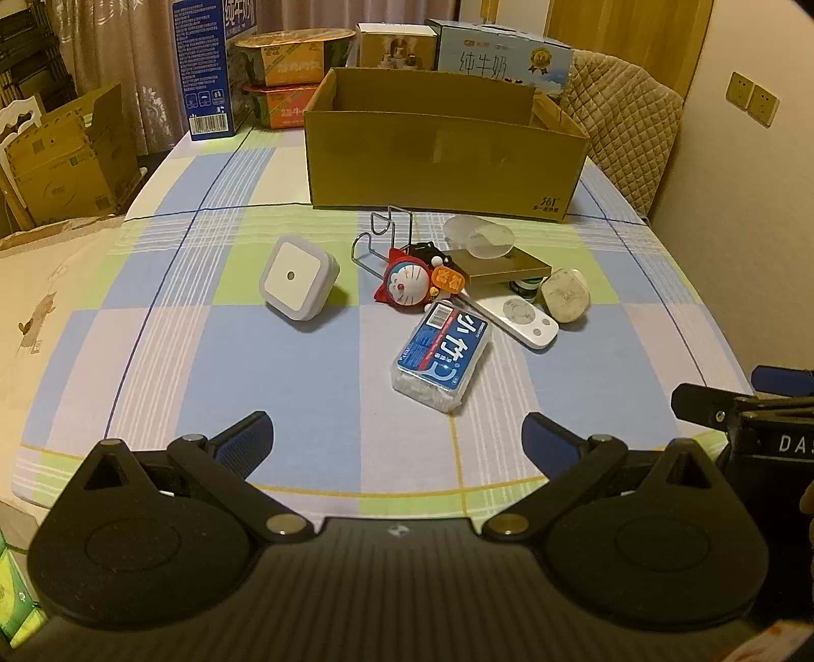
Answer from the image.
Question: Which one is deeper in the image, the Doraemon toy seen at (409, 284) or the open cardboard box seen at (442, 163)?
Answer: The open cardboard box is further away.

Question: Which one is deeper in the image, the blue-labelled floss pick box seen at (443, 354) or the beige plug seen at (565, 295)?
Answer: The beige plug is further away.

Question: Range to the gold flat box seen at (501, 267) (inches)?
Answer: Looks like 13.6 inches.

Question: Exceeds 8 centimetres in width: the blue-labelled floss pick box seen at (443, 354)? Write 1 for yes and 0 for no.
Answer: 0

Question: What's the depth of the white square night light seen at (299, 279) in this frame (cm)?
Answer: I'd say 31.4 centimetres.

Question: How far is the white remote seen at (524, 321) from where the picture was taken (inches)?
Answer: About 13.1 inches.

